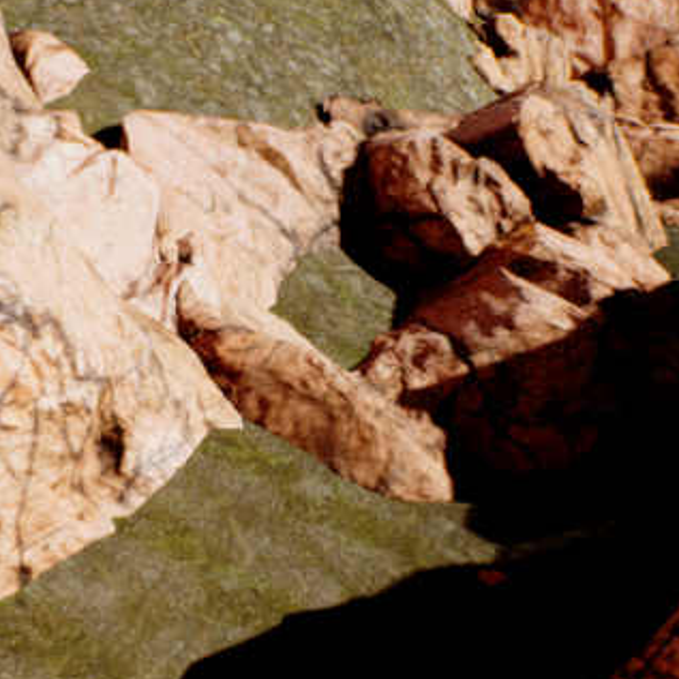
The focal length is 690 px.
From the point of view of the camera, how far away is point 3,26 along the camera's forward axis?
81.9ft

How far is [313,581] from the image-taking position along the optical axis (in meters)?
13.4

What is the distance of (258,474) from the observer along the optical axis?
15328 millimetres

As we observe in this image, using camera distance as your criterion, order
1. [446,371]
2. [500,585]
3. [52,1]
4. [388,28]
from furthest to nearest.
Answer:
[388,28], [52,1], [446,371], [500,585]

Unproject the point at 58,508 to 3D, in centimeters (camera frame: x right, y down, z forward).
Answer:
(-518, 313, 1185)

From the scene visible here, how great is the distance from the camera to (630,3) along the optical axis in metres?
67.0

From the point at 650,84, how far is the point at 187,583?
68120 mm

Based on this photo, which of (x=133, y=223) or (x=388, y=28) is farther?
(x=388, y=28)

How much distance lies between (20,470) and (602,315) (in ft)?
54.0

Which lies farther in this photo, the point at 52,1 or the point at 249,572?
the point at 52,1

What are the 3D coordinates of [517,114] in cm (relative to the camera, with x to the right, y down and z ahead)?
(622, -811, 2662)

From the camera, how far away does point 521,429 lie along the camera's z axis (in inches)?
736

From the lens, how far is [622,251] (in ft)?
89.0

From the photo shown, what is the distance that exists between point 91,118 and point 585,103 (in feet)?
66.3

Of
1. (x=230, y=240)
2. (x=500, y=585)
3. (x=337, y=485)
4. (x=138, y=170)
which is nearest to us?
(x=500, y=585)

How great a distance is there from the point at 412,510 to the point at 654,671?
6504mm

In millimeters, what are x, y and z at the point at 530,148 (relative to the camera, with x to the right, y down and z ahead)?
(6757, -6925, 26909)

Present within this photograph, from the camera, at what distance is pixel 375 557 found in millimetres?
14392

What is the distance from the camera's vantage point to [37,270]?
36.1 ft

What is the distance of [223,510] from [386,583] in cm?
363

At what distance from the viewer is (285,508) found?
14758mm

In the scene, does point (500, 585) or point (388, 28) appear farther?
point (388, 28)

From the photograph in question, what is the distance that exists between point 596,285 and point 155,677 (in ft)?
56.1
